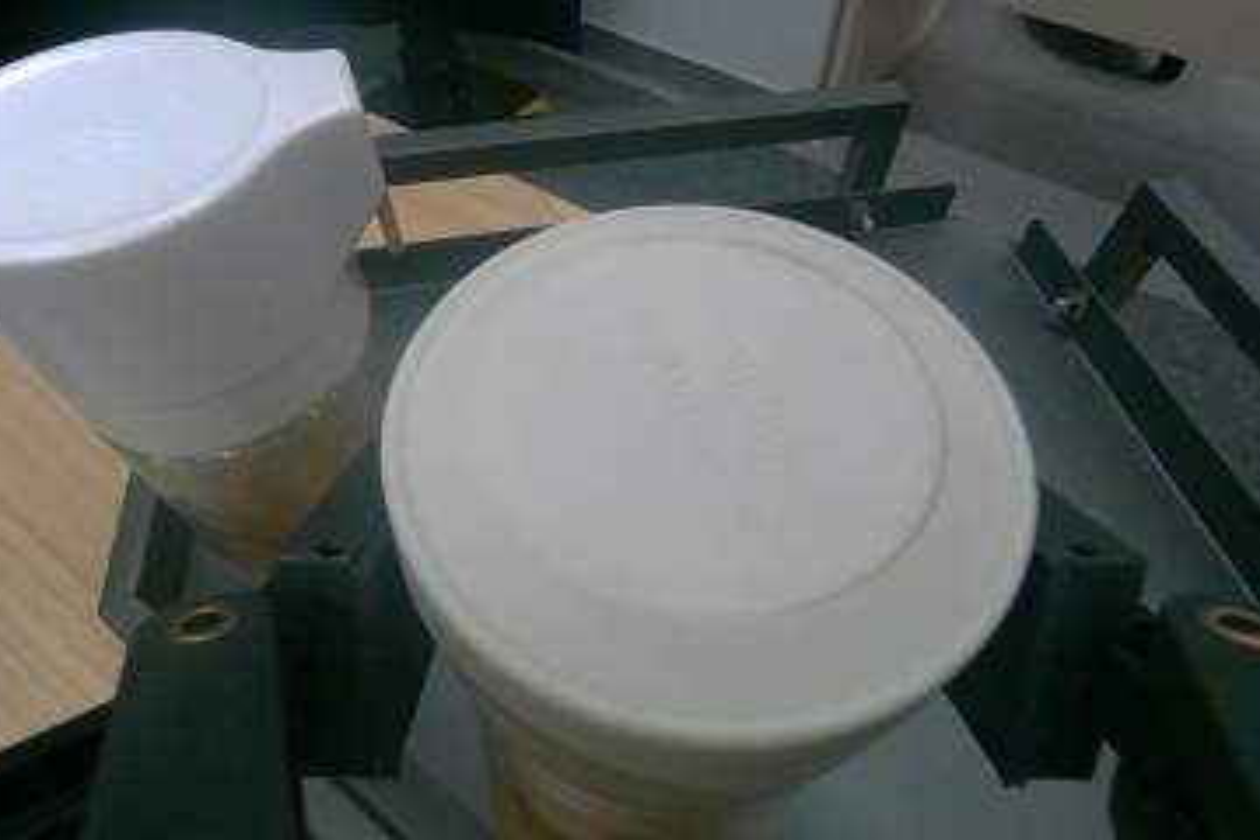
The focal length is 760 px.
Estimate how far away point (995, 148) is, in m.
1.464
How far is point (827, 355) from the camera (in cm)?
7.3
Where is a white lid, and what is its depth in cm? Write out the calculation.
Pixel: (708, 467)
Endpoints: (409, 567), (1011, 395)
Size in the image = sqrt((1011 - 409)^2 + (567 - 395)^2) = 626 px
Actual size ≈ 5.6 cm
Distance = focal length * actual size / size in the image = 760 * 5.6 / 626 = 6.8 cm
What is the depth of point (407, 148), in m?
0.225
